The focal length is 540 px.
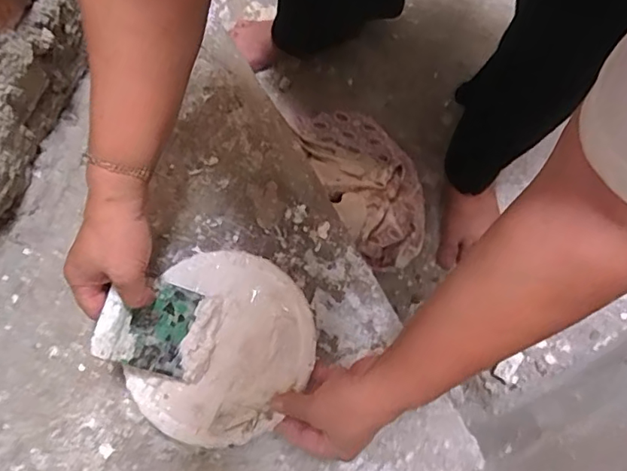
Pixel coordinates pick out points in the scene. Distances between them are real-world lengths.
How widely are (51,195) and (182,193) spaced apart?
0.136 metres

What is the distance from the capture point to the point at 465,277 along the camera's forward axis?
359 mm

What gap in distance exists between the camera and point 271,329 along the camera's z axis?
0.508 metres

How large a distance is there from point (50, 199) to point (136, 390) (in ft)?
0.757

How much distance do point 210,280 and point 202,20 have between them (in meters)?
0.239

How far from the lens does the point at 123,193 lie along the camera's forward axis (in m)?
0.420

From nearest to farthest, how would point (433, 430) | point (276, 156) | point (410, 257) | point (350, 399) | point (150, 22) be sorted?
point (150, 22), point (350, 399), point (433, 430), point (276, 156), point (410, 257)

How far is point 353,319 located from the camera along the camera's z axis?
0.568 meters

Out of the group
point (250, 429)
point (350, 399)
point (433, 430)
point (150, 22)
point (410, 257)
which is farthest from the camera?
point (410, 257)

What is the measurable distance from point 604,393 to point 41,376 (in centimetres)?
55.3

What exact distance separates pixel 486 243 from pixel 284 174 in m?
0.306

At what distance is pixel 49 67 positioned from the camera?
53.7 centimetres

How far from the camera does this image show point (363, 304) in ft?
1.876

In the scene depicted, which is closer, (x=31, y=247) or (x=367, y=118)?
(x=31, y=247)

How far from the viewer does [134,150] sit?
0.408m

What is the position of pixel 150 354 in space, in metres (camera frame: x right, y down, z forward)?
(-0.145, 0.106, 0.480)

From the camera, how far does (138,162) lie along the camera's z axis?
414mm

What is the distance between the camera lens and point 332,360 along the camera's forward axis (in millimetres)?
553

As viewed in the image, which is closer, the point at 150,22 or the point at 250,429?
the point at 150,22

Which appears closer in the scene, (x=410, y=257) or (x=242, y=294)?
(x=242, y=294)

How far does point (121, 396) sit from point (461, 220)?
1.802 feet

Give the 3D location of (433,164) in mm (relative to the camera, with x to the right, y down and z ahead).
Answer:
(201, -118, 897)

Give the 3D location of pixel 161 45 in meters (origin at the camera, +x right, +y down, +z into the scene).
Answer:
(-0.108, -0.135, 0.384)
